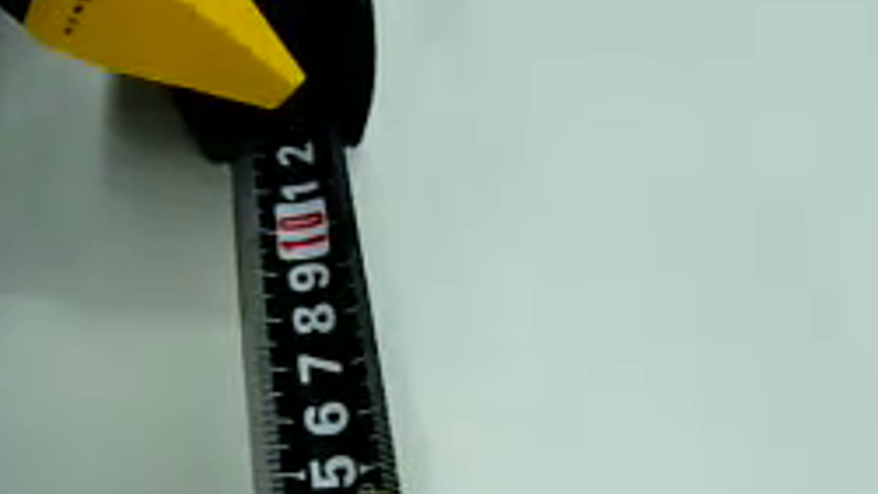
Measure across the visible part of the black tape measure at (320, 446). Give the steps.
Physical size ≈ 2.3 cm
Endpoints: (256, 456), (391, 437)
Size in the image = √((391 - 256)² + (456 - 437)²) = 136 px
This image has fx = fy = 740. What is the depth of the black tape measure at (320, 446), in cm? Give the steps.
Depth = focal length × physical size / size in the image = 740 × 2.3 / 136 = 12.5 cm
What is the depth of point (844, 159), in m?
0.168
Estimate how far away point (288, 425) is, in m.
0.124
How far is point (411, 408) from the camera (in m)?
0.148
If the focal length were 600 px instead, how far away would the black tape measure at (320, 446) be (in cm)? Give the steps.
Depth = focal length × physical size / size in the image = 600 × 2.3 / 136 = 10.1 cm
